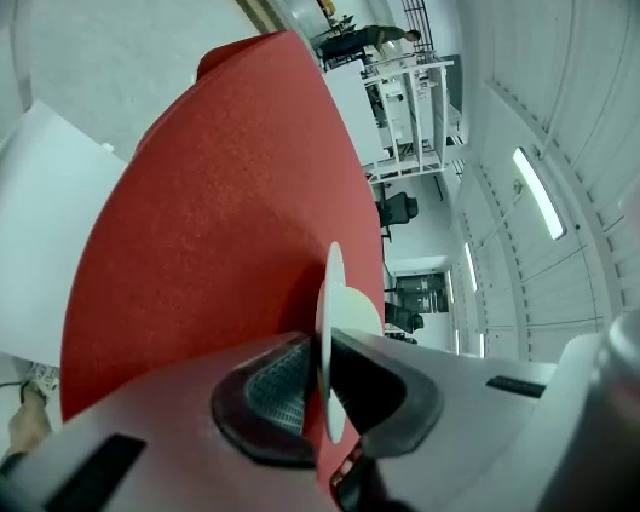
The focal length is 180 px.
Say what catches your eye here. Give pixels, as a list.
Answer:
- plate [330, 295]

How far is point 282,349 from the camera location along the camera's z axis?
0.266 feet

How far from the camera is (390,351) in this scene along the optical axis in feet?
0.241

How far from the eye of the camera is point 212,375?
55 mm

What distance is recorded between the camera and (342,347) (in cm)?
8.6

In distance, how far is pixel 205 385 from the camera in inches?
1.94

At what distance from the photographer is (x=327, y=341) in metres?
0.093

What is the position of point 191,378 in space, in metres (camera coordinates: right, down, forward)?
(-0.046, 0.045, 0.052)

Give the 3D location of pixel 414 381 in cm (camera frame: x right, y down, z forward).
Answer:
(3.1, 4.3, 5.2)

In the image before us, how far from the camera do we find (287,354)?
7.9 centimetres

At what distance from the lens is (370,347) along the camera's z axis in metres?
0.079
